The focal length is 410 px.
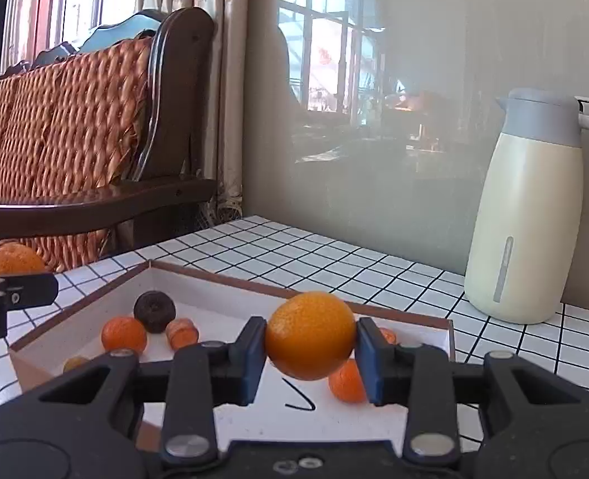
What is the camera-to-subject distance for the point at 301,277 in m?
0.552

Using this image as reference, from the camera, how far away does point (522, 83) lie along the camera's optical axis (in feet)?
1.606

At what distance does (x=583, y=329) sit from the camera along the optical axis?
1.367 ft

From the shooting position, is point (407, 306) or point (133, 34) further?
point (133, 34)

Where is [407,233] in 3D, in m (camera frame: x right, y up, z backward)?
(0.182, 0.009, -0.656)

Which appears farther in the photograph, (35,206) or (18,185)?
(18,185)

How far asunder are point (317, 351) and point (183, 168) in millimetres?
718

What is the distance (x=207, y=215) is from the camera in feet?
2.767

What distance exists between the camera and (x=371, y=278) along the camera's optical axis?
55.7 centimetres

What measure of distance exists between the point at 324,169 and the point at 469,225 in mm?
274

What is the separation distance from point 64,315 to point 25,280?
169mm

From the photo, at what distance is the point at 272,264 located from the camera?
585mm

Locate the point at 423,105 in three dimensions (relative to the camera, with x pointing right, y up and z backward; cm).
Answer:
(19.6, 20.4, -59.2)

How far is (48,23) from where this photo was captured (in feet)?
5.266

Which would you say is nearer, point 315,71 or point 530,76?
point 530,76

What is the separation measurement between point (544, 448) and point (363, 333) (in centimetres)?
7.2

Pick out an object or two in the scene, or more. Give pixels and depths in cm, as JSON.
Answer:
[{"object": "smaller smooth orange mandarin", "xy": [311, 333], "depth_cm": 12.6}]

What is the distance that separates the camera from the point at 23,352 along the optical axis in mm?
283
